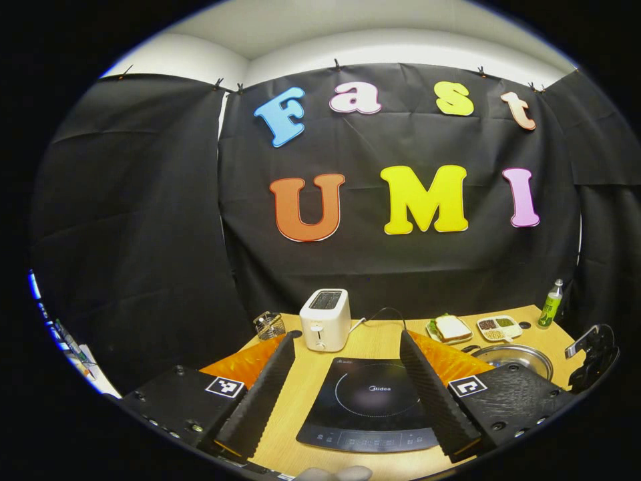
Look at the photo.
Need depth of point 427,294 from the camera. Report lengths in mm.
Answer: I'd say 756 mm.
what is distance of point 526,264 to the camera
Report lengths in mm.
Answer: That's 594 mm.
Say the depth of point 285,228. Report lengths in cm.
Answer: About 86.0 cm from the camera.
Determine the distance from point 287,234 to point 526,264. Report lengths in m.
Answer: Somewhere around 1.060 m.
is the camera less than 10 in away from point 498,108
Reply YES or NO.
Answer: NO
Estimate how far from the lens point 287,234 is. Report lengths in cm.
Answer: Estimated at 86.2 cm.
